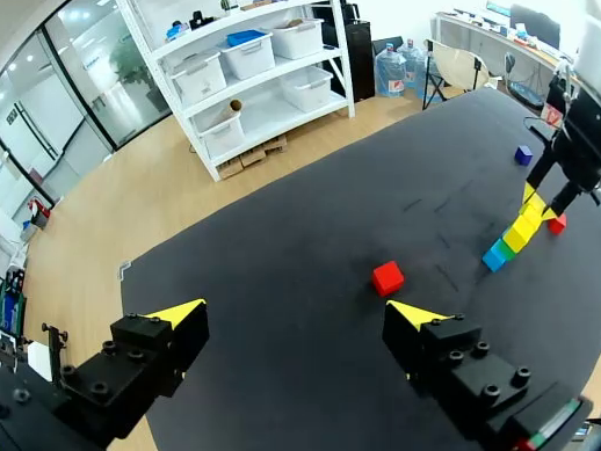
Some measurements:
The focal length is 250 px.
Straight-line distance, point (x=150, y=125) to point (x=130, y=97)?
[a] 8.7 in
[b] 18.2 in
b
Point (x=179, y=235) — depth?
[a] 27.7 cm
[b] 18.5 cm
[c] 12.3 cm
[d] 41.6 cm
d
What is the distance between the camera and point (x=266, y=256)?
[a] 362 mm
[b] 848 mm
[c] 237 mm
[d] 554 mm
a
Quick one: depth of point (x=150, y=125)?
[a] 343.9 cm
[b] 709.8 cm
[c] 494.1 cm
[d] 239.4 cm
d
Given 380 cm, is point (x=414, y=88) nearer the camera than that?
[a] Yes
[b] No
a
